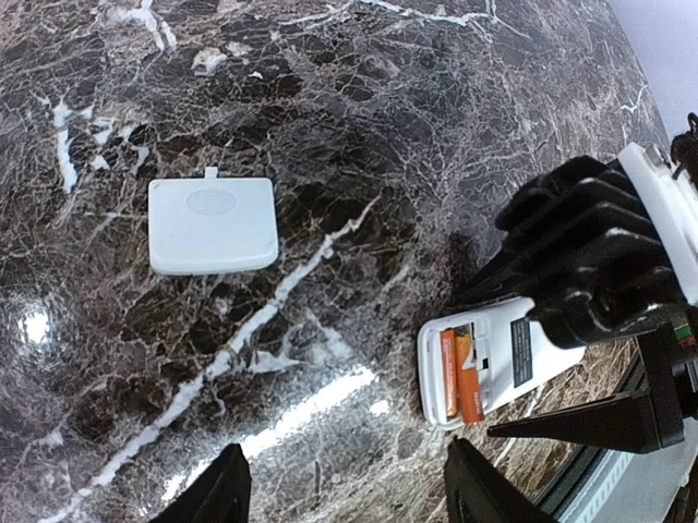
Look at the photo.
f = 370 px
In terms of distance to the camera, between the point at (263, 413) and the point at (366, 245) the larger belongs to the point at (366, 245).
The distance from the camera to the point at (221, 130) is 14.1 centimetres.
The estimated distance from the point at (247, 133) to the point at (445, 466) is 13.8 centimetres.
